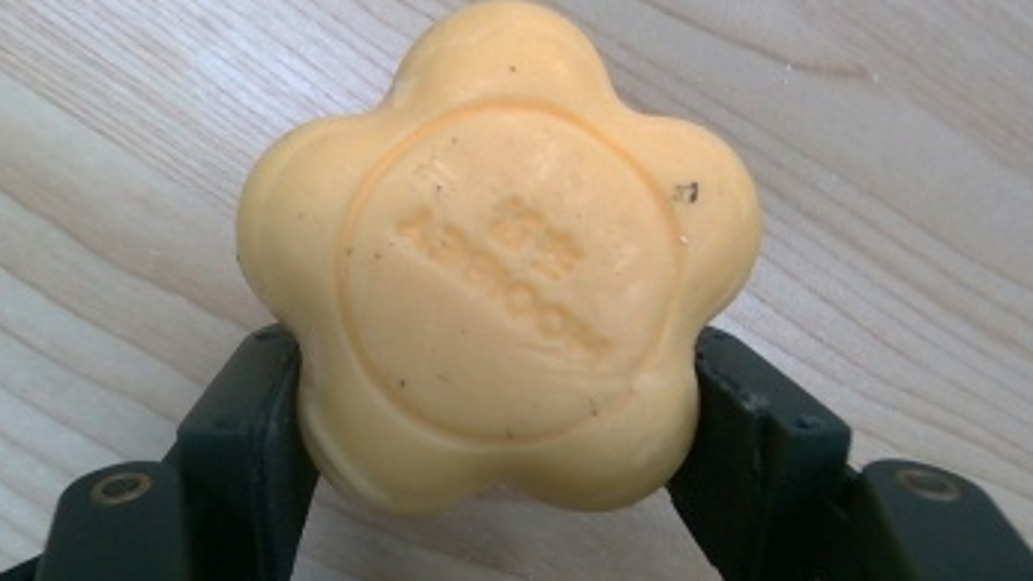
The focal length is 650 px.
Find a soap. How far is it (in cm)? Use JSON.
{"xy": [498, 232], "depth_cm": 6.6}
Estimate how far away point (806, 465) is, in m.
0.069
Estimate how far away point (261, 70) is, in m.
0.123
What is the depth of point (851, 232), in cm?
13.1
